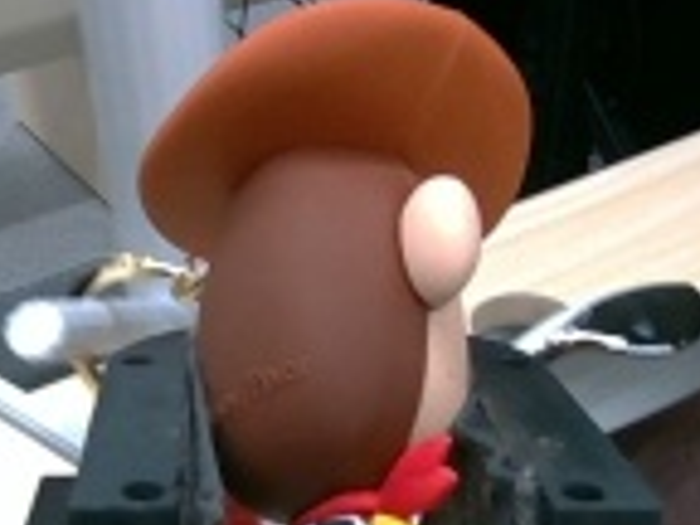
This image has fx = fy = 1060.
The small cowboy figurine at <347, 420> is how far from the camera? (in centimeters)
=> 9.3 cm.
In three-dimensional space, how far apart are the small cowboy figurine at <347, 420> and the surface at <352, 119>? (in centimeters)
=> 2.9 cm.
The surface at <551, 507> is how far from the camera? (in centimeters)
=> 7.8 cm.
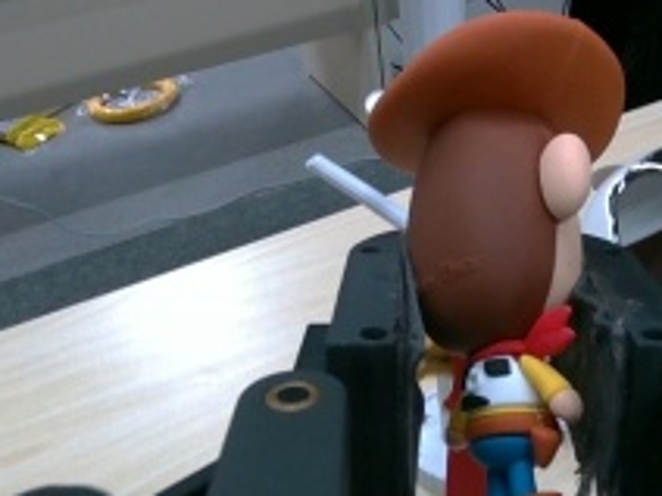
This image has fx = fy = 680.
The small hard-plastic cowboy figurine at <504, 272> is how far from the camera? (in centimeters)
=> 9.1 cm.
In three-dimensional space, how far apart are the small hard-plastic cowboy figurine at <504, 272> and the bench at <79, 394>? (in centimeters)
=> 36.3 cm.
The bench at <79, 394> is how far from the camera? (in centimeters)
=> 40.6 cm.
